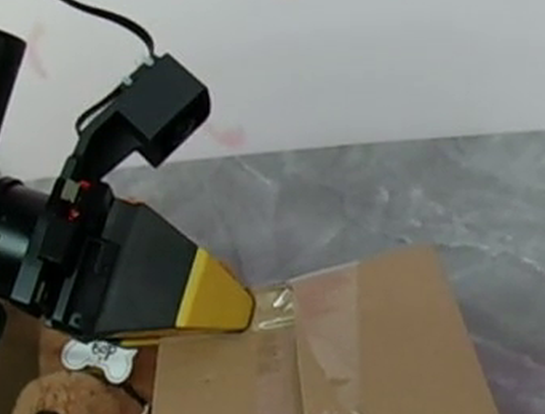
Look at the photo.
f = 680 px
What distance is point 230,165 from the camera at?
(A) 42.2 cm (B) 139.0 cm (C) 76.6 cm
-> (C) 76.6 cm
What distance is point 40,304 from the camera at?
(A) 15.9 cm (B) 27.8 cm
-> (B) 27.8 cm
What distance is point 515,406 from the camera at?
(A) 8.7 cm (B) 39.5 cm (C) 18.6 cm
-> (B) 39.5 cm
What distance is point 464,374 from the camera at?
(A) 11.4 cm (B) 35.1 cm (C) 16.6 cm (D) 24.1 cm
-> (D) 24.1 cm
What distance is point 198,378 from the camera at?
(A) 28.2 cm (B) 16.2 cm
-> (A) 28.2 cm
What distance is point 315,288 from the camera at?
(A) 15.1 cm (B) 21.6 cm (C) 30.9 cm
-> (C) 30.9 cm
